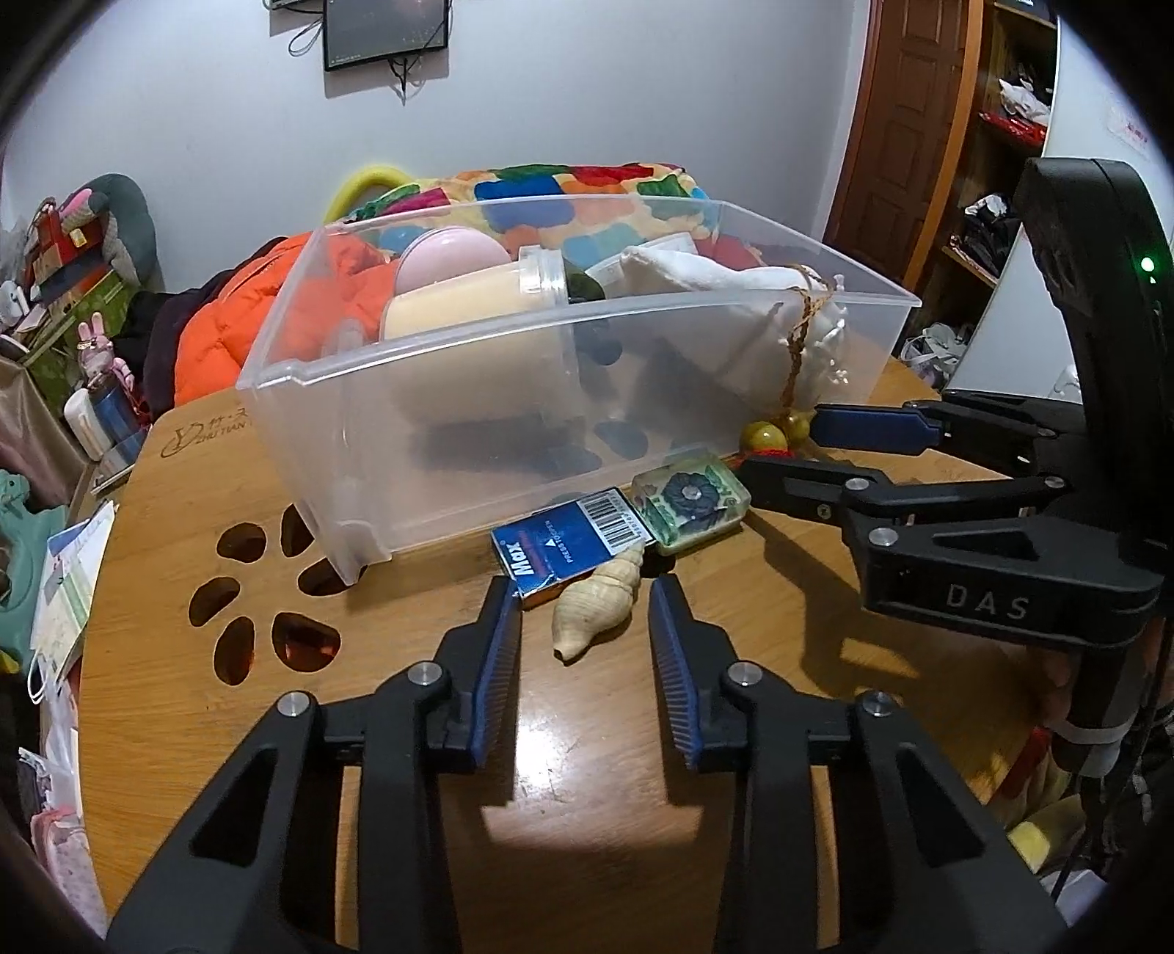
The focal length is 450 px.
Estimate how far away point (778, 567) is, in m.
0.143
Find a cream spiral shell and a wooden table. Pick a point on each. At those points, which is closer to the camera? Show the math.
Cream spiral shell: pixel (599, 602), depth: about 11.8 cm
Wooden table: pixel (623, 770), depth: about 9.6 cm
Compare the depths: 9.6 < 11.8
Answer: wooden table
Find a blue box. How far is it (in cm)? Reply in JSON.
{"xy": [564, 543], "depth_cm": 13.7}
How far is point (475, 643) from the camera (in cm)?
8.8
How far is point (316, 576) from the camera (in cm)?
13.3
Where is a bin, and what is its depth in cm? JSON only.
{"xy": [441, 441], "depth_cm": 11.0}
